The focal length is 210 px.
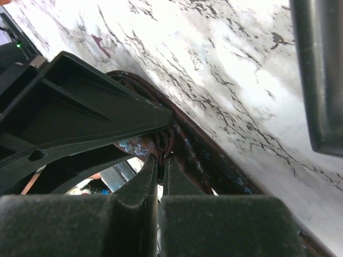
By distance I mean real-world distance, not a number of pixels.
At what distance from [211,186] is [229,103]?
67 millimetres

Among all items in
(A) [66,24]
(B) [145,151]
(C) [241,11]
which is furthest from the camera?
(A) [66,24]

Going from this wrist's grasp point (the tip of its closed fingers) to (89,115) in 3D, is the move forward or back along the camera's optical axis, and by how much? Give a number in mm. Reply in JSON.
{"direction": "back", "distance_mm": 19}

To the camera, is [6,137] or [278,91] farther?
[6,137]

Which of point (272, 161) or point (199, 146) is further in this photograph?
point (199, 146)

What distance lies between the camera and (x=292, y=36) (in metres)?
0.068

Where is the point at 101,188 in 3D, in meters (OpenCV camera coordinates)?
(-0.366, 0.300, 1.074)

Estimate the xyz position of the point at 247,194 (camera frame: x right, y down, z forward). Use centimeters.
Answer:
(4.6, 4.0, 12.9)

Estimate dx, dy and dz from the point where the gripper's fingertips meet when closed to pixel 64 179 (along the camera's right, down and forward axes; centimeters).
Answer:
(-7.2, 1.6, 0.1)

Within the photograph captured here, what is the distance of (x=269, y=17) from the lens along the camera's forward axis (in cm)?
7.0

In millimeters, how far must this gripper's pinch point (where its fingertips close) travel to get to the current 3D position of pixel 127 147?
28

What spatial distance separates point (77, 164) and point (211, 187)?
0.099m

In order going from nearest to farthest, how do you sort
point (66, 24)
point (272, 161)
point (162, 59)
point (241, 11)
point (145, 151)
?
1. point (241, 11)
2. point (272, 161)
3. point (162, 59)
4. point (145, 151)
5. point (66, 24)

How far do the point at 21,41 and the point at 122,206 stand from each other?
21.88 inches

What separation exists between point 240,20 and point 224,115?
0.049 m

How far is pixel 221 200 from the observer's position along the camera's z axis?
3.3cm

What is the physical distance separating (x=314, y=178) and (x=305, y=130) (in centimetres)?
2.6

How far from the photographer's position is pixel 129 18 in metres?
0.128

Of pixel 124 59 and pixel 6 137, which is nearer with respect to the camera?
pixel 6 137

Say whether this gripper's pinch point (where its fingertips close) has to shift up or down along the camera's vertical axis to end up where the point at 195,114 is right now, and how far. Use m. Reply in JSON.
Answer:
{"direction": "up", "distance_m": 0.029}

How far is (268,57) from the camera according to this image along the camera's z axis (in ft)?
0.254

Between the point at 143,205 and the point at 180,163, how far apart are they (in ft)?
0.288

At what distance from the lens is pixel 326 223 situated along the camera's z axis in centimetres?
10.2

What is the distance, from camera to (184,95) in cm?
13.0

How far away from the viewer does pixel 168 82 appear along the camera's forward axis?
0.444 feet

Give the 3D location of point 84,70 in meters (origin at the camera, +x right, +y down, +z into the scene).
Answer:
(-0.057, -0.038, 0.136)

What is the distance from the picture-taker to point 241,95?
0.319 feet
